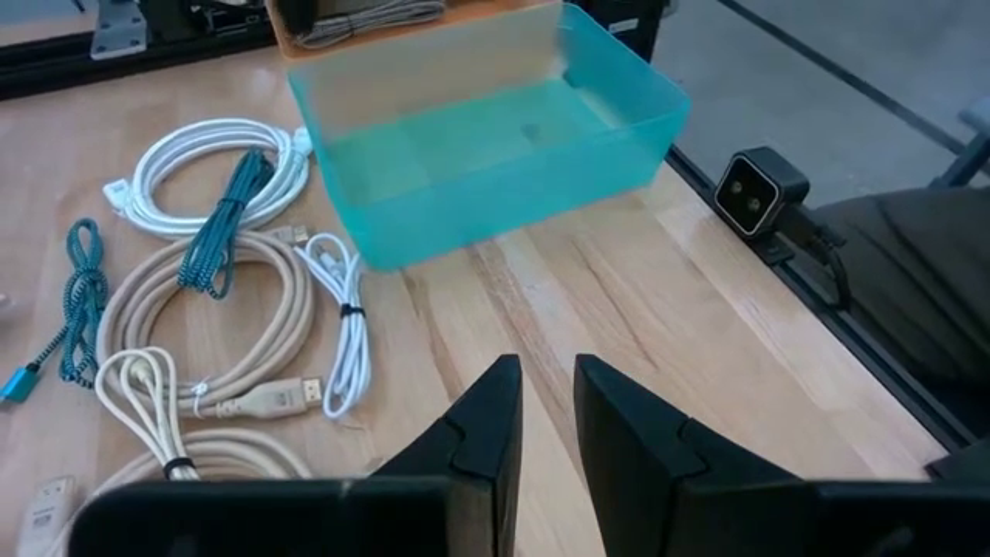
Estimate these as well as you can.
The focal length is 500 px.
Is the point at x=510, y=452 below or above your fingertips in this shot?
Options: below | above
below
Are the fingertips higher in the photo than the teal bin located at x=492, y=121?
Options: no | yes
no
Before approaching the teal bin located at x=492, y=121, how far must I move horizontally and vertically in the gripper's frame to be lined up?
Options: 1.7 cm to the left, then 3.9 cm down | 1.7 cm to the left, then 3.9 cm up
1.7 cm to the left, then 3.9 cm up
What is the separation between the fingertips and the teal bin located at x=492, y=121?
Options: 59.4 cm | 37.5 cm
37.5 cm
